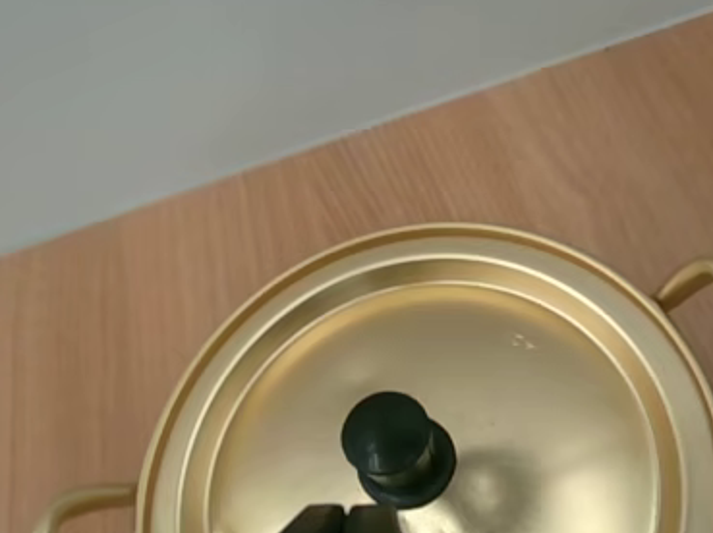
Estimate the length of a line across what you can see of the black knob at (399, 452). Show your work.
True size ≈ 3.4 cm
Opposite edges: (364, 398), (431, 500)
Size in pixels = √((431 − 364)² + (500 − 398)²) = 122 px
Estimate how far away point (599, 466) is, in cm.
20.5
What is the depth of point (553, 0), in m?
0.338
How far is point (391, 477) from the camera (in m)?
0.189
